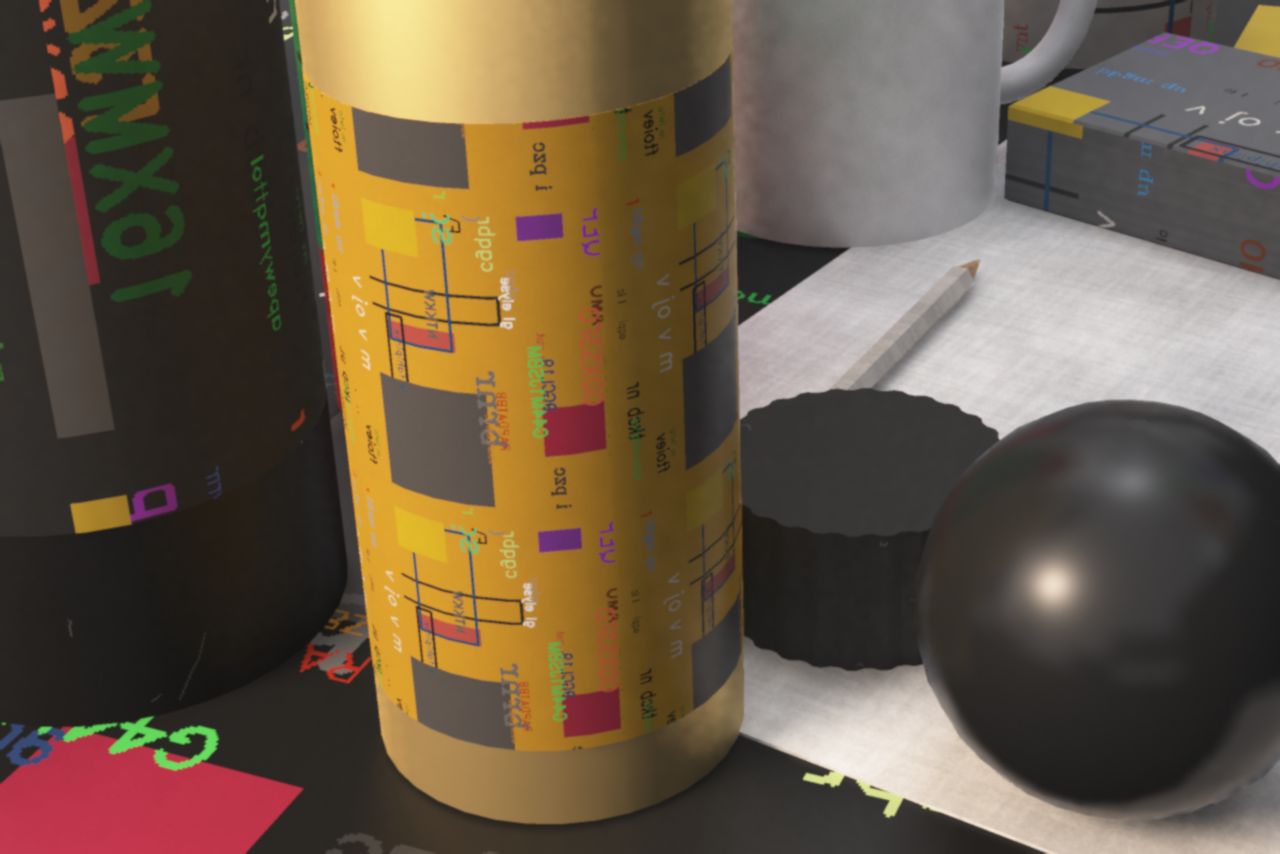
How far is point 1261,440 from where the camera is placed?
1.501 ft

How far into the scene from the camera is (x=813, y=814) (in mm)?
355

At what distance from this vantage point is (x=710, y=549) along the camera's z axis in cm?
34.5

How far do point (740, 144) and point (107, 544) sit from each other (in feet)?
0.782

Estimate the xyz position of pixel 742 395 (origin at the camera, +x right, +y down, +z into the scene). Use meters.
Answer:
(0.023, -0.007, 0.485)

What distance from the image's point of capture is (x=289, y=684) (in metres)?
0.393

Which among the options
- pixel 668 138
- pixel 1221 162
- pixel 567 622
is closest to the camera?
pixel 668 138

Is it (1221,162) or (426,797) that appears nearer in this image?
(426,797)

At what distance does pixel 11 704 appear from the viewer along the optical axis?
0.384m

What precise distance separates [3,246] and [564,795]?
0.126 m

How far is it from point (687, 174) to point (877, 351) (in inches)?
7.14

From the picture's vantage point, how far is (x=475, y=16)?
0.947 feet

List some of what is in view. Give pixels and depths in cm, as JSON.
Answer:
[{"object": "cap", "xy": [845, 519], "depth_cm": 38.1}]

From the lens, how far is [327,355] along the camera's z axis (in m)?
0.512

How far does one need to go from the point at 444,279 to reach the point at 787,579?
10.5 centimetres

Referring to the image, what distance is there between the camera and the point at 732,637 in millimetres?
361

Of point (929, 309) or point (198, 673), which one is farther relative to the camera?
point (929, 309)

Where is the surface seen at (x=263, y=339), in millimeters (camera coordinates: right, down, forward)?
(-65, -15, 373)
